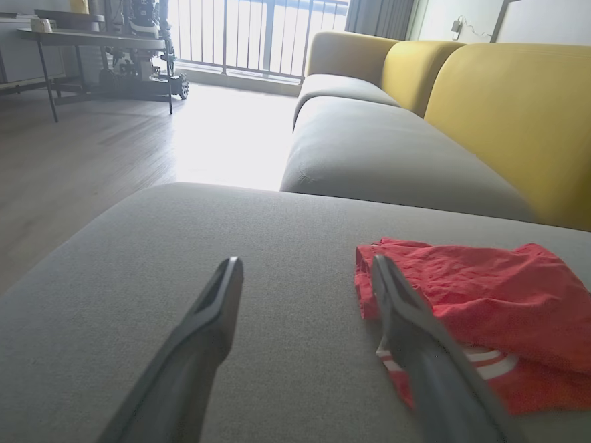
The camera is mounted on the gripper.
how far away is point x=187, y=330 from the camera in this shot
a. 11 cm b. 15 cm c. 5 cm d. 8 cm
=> d. 8 cm
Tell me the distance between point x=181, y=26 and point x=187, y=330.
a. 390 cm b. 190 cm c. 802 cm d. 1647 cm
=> a. 390 cm
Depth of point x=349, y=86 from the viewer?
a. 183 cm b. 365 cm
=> a. 183 cm
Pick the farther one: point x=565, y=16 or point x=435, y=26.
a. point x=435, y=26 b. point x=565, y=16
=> a. point x=435, y=26
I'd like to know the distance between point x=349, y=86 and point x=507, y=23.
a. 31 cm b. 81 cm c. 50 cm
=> b. 81 cm
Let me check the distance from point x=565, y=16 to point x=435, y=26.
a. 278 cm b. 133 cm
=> b. 133 cm
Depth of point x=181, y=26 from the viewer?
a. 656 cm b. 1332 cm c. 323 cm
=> c. 323 cm
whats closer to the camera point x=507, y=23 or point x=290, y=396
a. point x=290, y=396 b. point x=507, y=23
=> a. point x=290, y=396
